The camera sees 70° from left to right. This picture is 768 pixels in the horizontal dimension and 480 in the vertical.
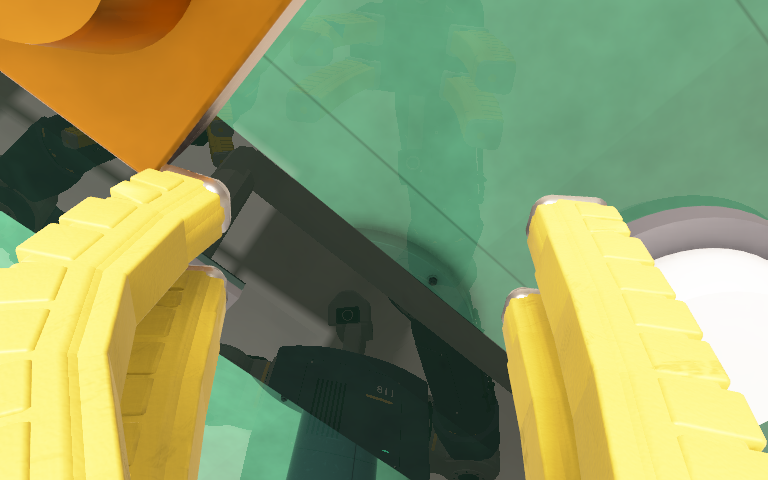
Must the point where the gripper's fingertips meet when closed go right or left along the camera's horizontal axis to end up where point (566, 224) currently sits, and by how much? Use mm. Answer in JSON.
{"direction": "right", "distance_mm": 46}

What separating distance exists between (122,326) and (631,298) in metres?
0.09

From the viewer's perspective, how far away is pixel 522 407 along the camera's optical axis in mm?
130

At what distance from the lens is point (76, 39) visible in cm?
11.3

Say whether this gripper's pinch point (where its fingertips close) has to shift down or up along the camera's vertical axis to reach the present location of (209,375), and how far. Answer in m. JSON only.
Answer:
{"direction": "down", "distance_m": 0.026}

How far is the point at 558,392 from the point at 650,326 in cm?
3.3

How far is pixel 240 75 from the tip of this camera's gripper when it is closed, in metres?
0.07

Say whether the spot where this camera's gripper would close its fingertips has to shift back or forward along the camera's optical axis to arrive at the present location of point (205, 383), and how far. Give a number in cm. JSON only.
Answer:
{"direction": "back", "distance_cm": 2.5}

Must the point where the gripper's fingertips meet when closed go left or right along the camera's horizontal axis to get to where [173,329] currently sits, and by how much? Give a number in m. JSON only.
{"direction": "left", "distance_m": 0.046}

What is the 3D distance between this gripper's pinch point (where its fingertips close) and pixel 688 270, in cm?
13.2

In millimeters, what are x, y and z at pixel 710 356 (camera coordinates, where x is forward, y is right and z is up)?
(92, 55, -19)

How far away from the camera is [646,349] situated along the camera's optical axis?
0.303ft

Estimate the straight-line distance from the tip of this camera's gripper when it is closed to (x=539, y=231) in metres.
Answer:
0.04

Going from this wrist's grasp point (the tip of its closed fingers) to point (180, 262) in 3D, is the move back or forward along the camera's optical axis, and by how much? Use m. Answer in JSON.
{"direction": "back", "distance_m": 0.030}

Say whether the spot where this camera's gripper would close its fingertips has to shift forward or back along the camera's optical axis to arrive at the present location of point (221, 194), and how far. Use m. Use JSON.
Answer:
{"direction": "back", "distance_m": 0.019}

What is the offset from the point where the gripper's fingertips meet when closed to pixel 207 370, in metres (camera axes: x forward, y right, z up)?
(-0.023, -0.037, -0.024)

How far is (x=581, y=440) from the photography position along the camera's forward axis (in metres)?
0.09

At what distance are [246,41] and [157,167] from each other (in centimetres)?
4.5

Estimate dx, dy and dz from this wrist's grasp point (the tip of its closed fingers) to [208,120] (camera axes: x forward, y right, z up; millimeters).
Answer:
(28, -53, 43)

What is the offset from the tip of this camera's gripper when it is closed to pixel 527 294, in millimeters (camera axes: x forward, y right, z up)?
(8, 43, -10)
